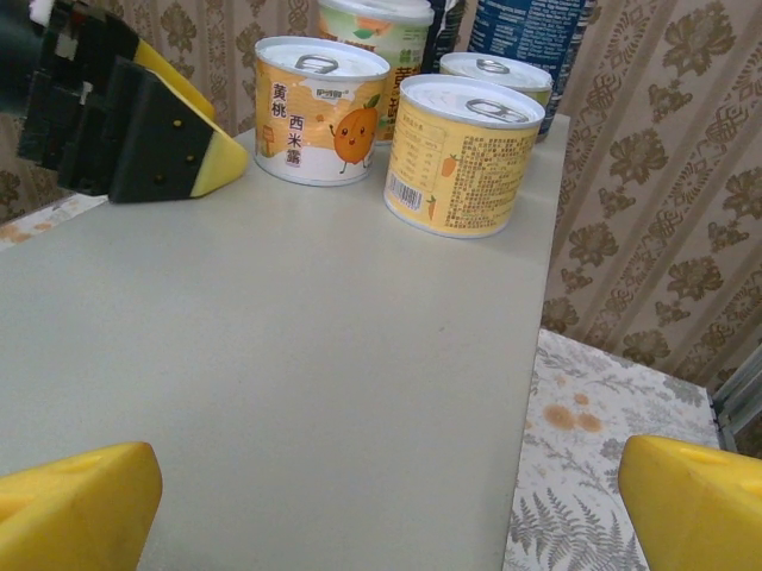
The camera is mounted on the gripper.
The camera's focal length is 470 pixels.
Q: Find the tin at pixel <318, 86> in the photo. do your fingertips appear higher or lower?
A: lower
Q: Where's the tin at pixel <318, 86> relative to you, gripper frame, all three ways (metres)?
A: 0.033 meters left; 0.064 meters up; 0.186 meters forward
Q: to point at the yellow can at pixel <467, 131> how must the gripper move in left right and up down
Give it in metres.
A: 0.038 meters right; 0.046 meters up
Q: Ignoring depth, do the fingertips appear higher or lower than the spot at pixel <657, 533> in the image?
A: higher
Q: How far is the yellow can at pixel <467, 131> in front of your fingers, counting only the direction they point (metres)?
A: 0.152 meters
